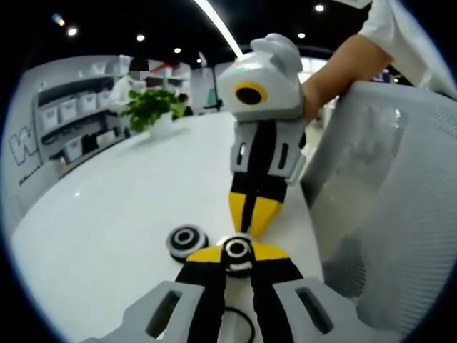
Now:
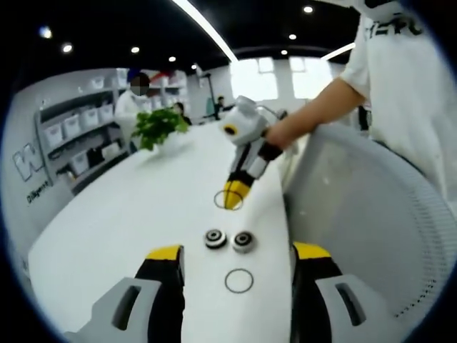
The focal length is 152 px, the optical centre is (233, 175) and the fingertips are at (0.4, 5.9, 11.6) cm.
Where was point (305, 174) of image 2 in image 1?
[332, 153]
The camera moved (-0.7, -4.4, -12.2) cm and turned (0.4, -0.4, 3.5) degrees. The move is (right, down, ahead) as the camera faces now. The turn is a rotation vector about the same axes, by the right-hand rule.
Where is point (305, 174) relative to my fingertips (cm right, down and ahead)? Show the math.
In image 1: (332, 153)
Lens distortion: too large to triangulate
Estimated depth ≈ 30.8 cm
Right of the camera ≈ 15.7 cm
Down from the camera ≈ -0.3 cm
Offset = (right, down, depth) - fingertips = (15.7, -0.3, 30.8) - (0.4, 5.9, 11.6) = (15.3, -6.2, 19.2) cm
Would the fingertips close on that exact spot? no
